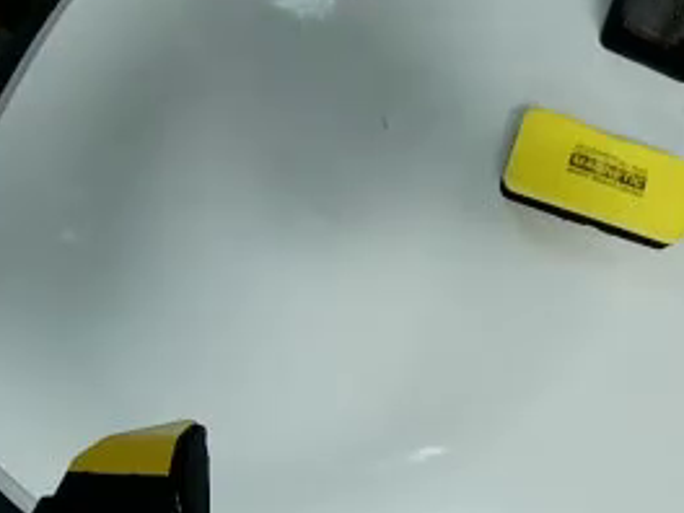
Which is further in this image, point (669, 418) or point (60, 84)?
point (60, 84)

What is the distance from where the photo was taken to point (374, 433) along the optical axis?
0.288 m

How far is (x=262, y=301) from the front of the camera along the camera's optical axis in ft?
1.027

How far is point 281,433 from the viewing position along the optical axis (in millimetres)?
297

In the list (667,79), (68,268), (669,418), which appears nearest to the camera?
(669,418)

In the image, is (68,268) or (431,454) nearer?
(431,454)

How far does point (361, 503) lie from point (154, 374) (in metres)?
0.141

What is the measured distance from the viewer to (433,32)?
330 mm

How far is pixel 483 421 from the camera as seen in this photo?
0.917 feet

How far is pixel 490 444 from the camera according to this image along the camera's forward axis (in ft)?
0.907

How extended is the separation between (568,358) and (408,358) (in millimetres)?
88

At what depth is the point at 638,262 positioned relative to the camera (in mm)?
280

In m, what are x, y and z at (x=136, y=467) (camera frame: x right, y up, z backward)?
(-0.045, -0.042, -0.101)

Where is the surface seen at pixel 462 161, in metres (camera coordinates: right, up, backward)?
(0.070, 0.055, -0.309)

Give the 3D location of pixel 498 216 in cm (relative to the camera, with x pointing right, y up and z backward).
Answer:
(8.8, 2.3, -29.9)

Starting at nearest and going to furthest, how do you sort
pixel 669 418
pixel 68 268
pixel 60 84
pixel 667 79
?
pixel 669 418 → pixel 667 79 → pixel 68 268 → pixel 60 84

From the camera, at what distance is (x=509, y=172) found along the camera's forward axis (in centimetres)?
27.9

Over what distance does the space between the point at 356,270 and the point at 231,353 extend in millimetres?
88

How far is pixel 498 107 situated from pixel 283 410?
218mm

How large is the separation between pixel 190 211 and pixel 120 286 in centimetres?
6.7

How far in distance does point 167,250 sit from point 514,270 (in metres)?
0.209

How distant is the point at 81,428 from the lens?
0.318 m

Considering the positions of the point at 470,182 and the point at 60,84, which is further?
the point at 60,84
